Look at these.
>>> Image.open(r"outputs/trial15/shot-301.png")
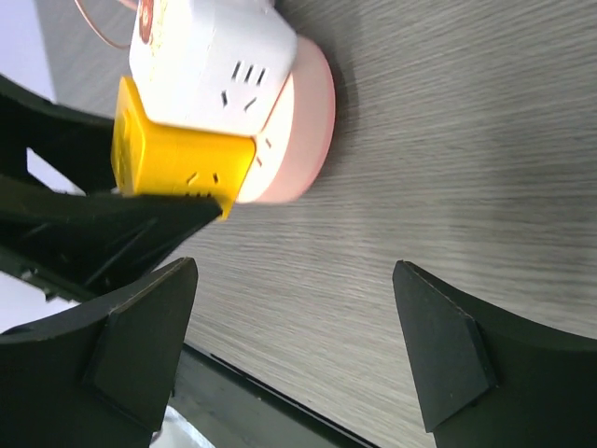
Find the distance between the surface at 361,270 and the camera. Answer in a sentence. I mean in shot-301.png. The estimated depth of the surface at 361,270 from the camera is 222 mm.
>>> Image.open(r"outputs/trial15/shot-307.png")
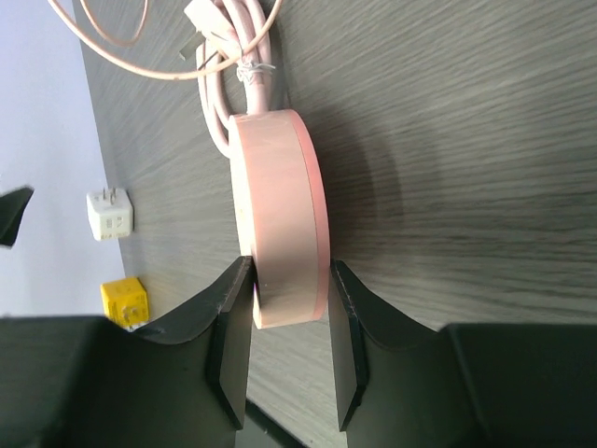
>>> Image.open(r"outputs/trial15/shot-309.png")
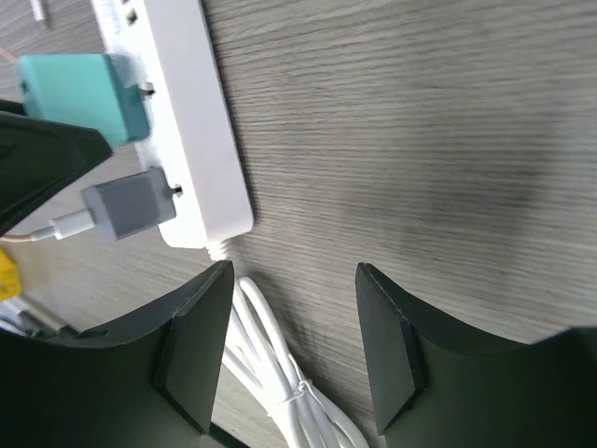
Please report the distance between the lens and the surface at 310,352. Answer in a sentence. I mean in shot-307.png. Measured from the camera, the surface at 310,352 is 228 mm away.
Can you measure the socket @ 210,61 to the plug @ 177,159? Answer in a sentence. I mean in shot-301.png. From the socket @ 210,61 to the plug @ 177,159 it is 51 mm.
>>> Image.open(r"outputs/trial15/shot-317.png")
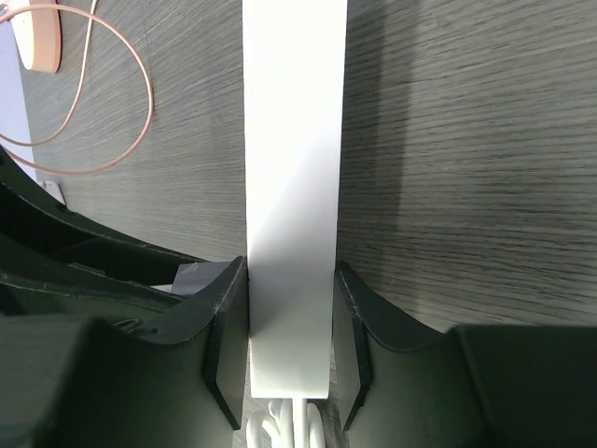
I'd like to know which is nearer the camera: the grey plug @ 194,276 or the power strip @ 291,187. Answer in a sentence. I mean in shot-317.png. The grey plug @ 194,276 and the power strip @ 291,187 differ in depth, and the closer of them is the power strip.
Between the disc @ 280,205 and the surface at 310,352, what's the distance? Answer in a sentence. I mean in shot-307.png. Going straight from the disc @ 280,205 to the surface at 310,352 covers 134 mm.
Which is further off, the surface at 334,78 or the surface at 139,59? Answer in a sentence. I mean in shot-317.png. Of the surface at 334,78 and the surface at 139,59, the camera is farther from the surface at 139,59.
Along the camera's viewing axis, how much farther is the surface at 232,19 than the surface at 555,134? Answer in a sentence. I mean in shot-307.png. Relative to the surface at 555,134, the surface at 232,19 is further back by 94 mm.
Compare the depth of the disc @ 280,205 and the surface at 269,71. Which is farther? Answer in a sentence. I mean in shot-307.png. As for the disc @ 280,205 and the surface at 269,71, the farther away is the surface at 269,71.
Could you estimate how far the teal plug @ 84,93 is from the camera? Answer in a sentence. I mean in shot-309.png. The distance from the camera to the teal plug @ 84,93 is 160 mm.
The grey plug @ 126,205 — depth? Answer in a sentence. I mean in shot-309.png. Judging by eye, the grey plug @ 126,205 is 175 mm from the camera.
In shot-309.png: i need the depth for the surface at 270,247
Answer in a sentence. The surface at 270,247 is at a depth of 204 mm.
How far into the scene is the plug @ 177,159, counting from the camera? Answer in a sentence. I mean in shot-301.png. The plug @ 177,159 is at a depth of 176 mm.
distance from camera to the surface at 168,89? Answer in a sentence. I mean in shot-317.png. Judging by eye, the surface at 168,89 is 266 mm from the camera.
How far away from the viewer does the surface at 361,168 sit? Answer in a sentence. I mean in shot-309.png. The surface at 361,168 is at a depth of 158 mm.
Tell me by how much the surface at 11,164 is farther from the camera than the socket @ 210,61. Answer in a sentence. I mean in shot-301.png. How much farther the surface at 11,164 is than the socket @ 210,61 from the camera: 39 mm.
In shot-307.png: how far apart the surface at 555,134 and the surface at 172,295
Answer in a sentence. From the surface at 555,134 to the surface at 172,295 it is 455 mm.
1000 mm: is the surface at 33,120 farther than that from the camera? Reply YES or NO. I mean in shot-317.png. NO.
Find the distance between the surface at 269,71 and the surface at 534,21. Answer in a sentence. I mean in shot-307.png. The surface at 269,71 and the surface at 534,21 are 126 mm apart.
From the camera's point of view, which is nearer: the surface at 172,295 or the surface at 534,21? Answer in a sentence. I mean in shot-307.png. Comparing the surface at 172,295 and the surface at 534,21, the smaller distance from the camera belongs to the surface at 534,21.
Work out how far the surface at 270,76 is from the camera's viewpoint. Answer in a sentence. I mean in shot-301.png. The surface at 270,76 is at a depth of 161 mm.
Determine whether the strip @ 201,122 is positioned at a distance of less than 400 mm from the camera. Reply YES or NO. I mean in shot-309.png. YES.
